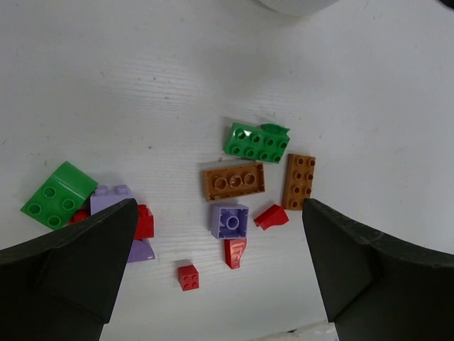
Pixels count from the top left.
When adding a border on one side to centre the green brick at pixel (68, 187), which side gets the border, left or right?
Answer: Left.
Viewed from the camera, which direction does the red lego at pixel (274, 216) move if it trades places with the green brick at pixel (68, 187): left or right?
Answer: Left.
